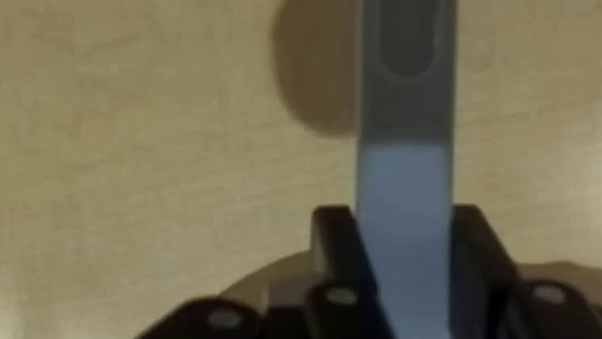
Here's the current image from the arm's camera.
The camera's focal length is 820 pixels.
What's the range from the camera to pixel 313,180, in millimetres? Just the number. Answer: 280
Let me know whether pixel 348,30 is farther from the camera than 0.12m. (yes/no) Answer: yes
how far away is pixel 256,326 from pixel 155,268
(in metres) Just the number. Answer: 0.166
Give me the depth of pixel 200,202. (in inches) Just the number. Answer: 11.0
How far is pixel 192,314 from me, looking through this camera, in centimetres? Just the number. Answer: 12.0
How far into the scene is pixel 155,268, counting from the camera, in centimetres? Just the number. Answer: 28.1
